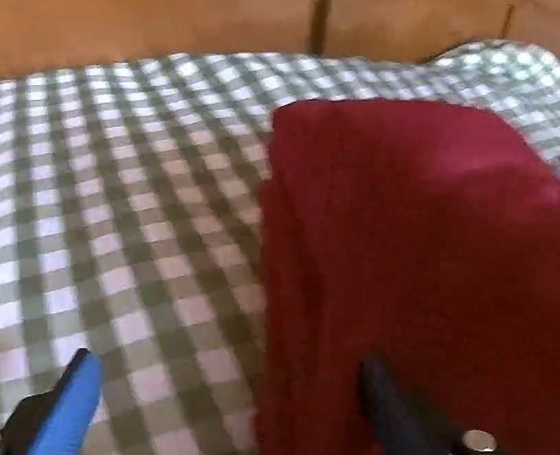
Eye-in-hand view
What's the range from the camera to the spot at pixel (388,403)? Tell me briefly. Looking through the camera, the spot at pixel (388,403) is about 9.2 cm away.
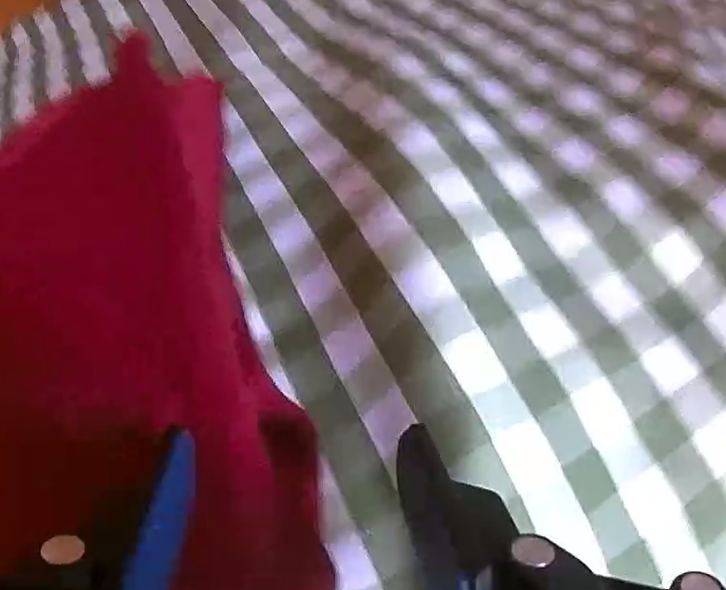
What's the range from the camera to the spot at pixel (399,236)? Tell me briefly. Looking through the camera, the spot at pixel (399,236) is about 19.2 cm away.
